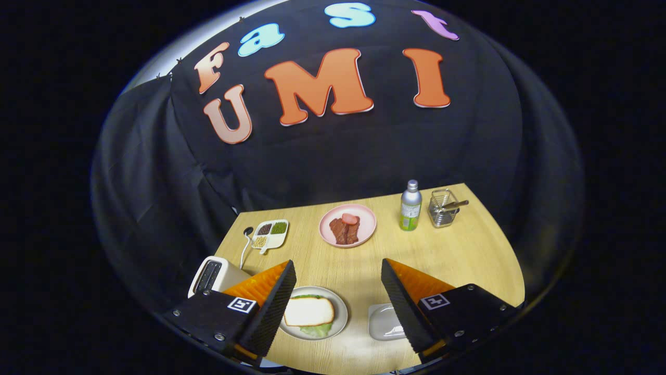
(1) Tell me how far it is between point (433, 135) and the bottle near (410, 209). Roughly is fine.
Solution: 15 inches.
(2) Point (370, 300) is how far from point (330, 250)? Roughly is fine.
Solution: 9 inches.
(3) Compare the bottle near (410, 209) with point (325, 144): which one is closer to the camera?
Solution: The bottle near (410, 209).
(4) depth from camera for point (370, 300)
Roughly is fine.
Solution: 14 inches.
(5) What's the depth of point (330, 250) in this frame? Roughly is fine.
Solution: 21 inches.
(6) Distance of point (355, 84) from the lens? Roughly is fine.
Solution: 19 inches.
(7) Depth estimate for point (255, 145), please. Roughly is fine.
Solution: 28 inches.
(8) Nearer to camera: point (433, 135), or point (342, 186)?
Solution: Point (433, 135).
